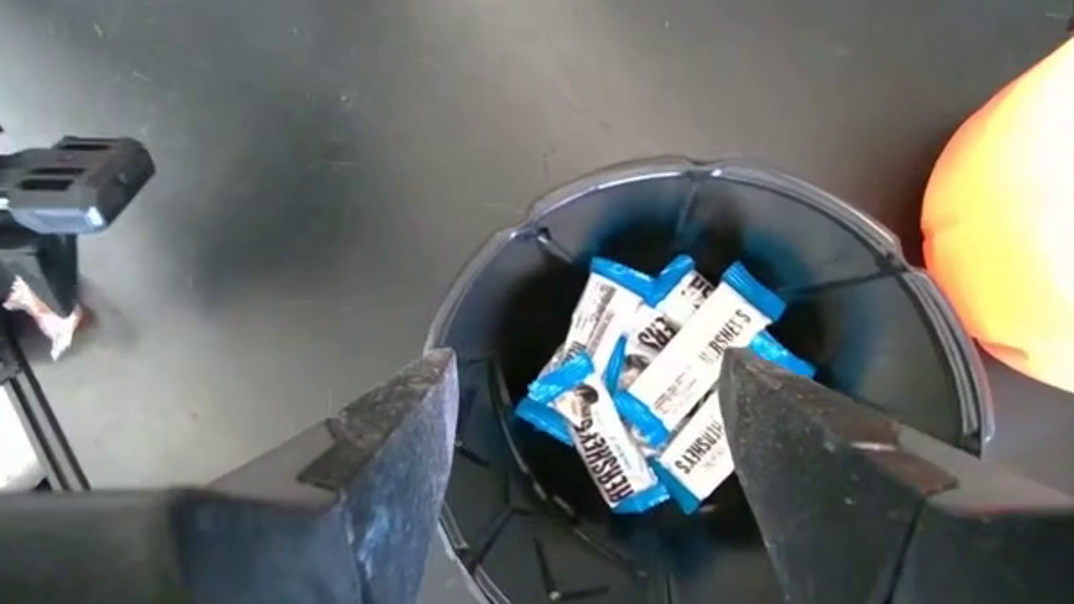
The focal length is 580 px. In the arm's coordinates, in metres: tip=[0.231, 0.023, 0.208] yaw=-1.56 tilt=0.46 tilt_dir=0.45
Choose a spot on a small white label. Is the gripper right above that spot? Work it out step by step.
Small white label: at (671, 386)
Going straight down, the gripper lands at: (635, 335)
Error right in the picture ≈ 0.018 m
Error up in the picture ≈ -0.023 m
Picture right, in the arm's axes = (cos(yaw), sin(yaw)) = (cos(-1.56), sin(-1.56)) = (0.011, -1.000)
Picture up, in the arm's axes = (-sin(yaw), cos(yaw)) = (1.000, 0.011)
Move = error right × picture right + error up × picture up = 0.018 × (0.011, -1.000) + (-0.023) × (1.000, 0.011) = (-0.023, -0.018) m
Goal = tip + move = (0.231, 0.023) + (-0.023, -0.018) = (0.208, 0.005) m
Length of the move = √((-0.023)² + (-0.018)²) = 0.029 m
Lined up (within 0.02 m)? 0.029 ≥ 0.02, so no
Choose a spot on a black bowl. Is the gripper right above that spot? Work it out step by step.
Black bowl: at (540, 540)
Going straight down, the gripper lands at: (635, 335)
Error right in the picture ≈ -0.035 m
Error up in the picture ≈ -0.079 m
Picture right, in the arm's axes = (cos(yaw), sin(yaw)) = (cos(-1.56), sin(-1.56)) = (0.011, -1.000)
Picture up, in the arm's axes = (-sin(yaw), cos(yaw)) = (1.000, 0.011)
Move = error right × picture right + error up × picture up = -0.035 × (0.011, -1.000) + (-0.079) × (1.000, 0.011) = (-0.079, 0.034) m
Goal = tip + move = (0.231, 0.023) + (-0.079, 0.034) = (0.152, 0.057) m
Length of the move = √((-0.079)² + 0.034²) = 0.086 m
Lined up (within 0.02 m)? 0.086 ≥ 0.02, so no
